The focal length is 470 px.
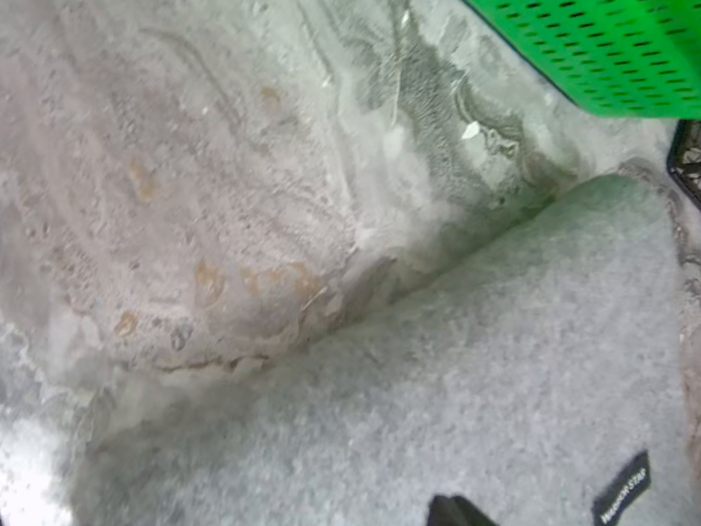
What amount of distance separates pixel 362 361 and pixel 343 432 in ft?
0.079

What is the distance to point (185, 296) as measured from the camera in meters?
0.163

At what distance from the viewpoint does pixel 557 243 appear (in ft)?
0.770

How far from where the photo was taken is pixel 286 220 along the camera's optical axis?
18.9 centimetres

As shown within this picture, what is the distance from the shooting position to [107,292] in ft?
0.476

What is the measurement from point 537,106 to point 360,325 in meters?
0.165

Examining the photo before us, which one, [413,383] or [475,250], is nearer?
[413,383]

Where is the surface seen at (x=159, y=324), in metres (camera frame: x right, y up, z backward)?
(-0.068, -0.021, -0.158)

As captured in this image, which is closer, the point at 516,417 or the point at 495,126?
the point at 516,417

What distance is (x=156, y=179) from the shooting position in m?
0.154

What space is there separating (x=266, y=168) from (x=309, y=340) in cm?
6.9

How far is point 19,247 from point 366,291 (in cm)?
14.2

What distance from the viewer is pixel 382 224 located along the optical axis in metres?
0.221

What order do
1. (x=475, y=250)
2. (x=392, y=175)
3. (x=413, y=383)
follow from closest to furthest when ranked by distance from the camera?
(x=413, y=383) < (x=392, y=175) < (x=475, y=250)

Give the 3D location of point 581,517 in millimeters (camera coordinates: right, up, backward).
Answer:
(93, -102, -241)

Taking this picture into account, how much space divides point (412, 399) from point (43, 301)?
0.419ft

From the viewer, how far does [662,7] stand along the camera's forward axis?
7.86 inches

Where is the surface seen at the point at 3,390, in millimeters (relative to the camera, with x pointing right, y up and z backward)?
(-108, -39, -126)

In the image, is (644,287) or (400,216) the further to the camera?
(644,287)

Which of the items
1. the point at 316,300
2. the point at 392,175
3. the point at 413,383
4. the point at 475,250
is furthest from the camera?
the point at 475,250

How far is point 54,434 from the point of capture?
13.7 centimetres

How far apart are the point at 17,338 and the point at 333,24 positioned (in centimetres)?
16.5

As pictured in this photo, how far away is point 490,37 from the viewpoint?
256mm
